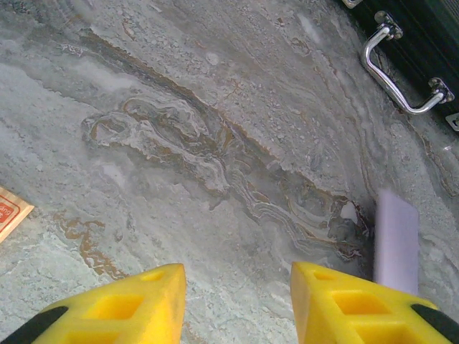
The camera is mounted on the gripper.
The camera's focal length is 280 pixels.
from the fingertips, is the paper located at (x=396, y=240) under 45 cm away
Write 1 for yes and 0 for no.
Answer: 1
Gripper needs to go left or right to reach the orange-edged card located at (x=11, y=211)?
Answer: left
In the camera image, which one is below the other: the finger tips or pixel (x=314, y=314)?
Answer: pixel (x=314, y=314)
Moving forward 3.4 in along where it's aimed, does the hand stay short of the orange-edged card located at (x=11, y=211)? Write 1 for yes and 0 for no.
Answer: 0
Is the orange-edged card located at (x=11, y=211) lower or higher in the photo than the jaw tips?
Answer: higher
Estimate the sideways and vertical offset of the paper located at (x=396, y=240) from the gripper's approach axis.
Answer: right: 15.8 cm, down: 10.7 cm
